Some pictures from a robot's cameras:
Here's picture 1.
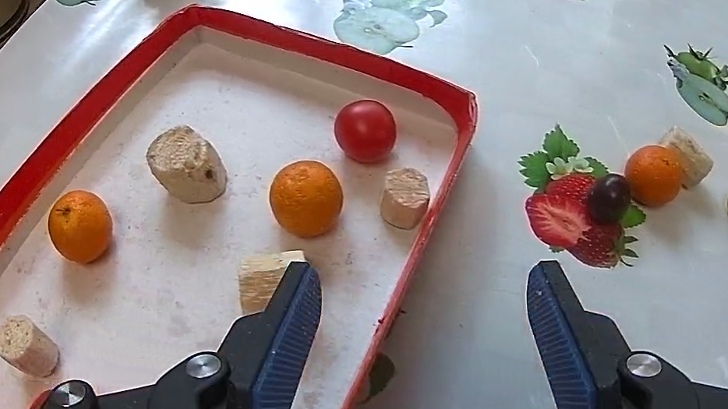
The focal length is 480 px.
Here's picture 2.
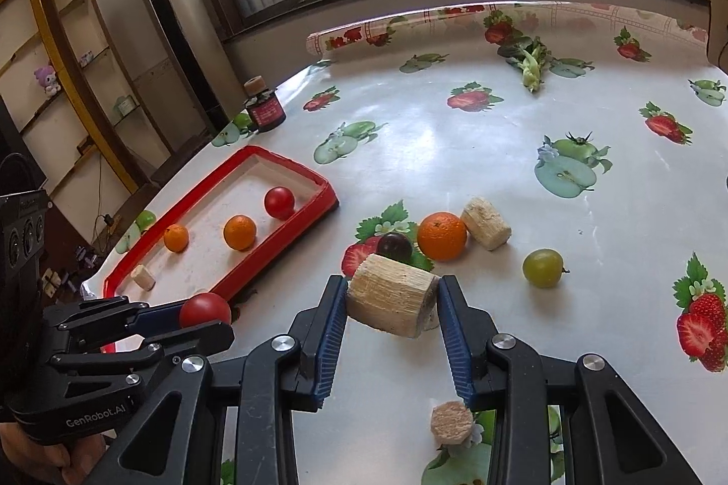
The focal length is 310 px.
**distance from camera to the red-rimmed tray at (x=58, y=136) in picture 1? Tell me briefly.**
About 21.0 centimeters from the camera.

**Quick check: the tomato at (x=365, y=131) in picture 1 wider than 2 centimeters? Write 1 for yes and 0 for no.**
1

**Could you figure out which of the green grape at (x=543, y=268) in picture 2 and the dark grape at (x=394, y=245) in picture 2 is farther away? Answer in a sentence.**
It would be the dark grape.

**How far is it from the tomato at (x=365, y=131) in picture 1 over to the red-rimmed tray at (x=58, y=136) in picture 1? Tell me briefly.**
Somewhere around 17.5 centimeters.

